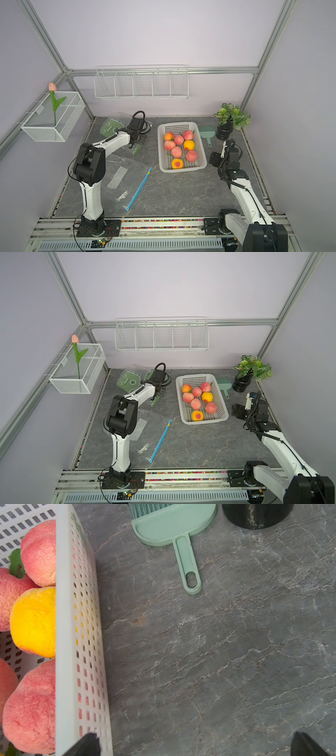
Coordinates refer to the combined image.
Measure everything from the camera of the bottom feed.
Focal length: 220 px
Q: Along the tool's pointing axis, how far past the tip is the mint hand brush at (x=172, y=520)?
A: 26.0 cm
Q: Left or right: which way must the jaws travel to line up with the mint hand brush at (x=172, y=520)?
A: Left
